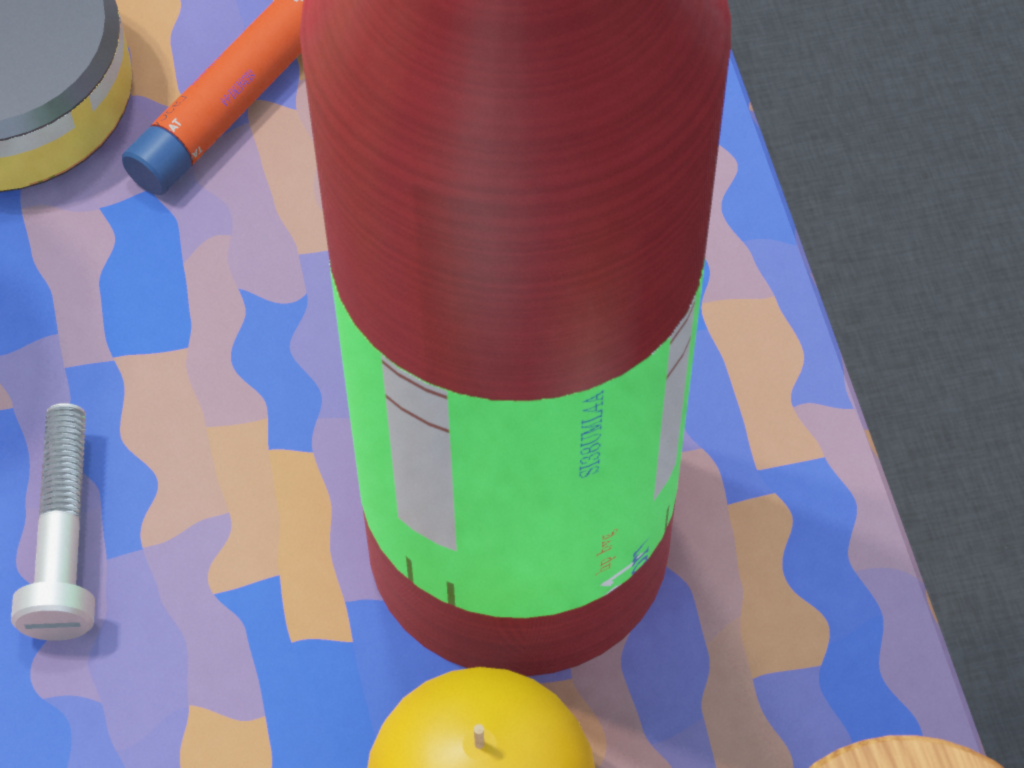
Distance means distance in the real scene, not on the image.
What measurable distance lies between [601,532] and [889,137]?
121.5 cm

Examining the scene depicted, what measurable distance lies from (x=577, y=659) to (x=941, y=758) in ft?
0.485

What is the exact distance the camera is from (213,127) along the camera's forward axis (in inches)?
28.48

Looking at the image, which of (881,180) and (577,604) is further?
(881,180)

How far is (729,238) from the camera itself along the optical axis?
71.6cm

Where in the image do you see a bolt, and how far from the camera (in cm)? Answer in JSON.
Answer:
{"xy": [58, 537], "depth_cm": 64.5}

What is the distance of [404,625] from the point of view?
0.645 m

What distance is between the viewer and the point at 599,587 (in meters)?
0.603

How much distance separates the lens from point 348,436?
68.0 centimetres

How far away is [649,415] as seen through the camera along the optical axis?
53.9 cm

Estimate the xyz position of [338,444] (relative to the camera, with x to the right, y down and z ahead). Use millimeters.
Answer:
(-52, 18, 679)

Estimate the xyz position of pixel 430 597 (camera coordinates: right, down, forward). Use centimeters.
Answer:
(-2.2, 5.8, 61.2)

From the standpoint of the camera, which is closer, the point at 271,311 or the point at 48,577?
the point at 48,577

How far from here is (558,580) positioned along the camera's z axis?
589 mm

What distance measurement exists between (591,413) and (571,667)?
0.144m

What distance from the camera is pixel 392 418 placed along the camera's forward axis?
0.537 meters

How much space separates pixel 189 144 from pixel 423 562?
0.191 m

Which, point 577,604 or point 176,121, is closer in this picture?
point 577,604
